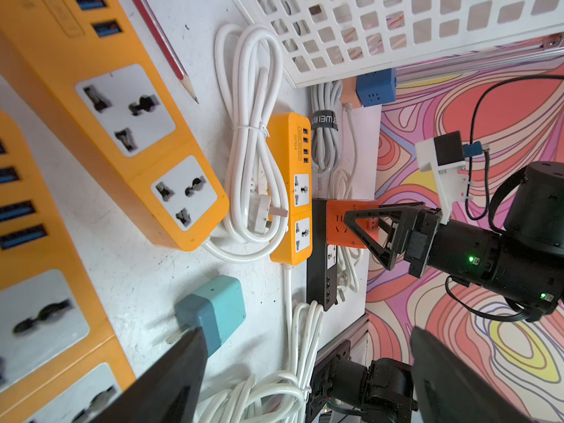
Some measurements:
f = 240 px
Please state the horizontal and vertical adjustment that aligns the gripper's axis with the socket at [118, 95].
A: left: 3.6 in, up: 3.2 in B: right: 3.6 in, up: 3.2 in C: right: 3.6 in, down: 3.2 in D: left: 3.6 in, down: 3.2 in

A: left: 3.6 in, up: 3.2 in

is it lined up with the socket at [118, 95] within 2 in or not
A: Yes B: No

B: No

